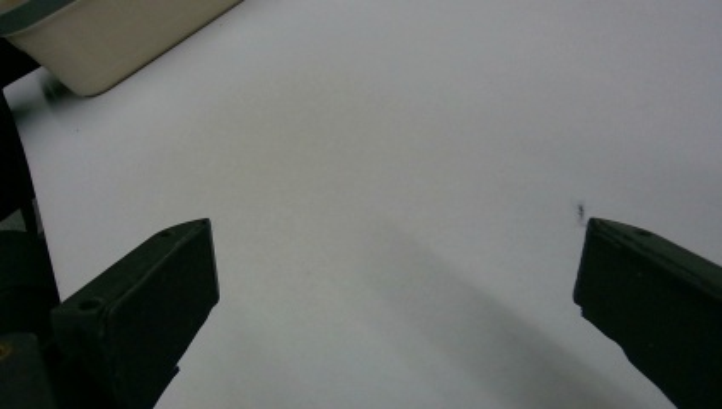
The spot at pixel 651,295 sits seven centimetres from the camera.
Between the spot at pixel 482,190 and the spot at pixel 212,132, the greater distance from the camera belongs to the spot at pixel 212,132.
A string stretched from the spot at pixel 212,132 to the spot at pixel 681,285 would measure twenty-seven centimetres.
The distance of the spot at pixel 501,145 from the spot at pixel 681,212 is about eight centimetres.
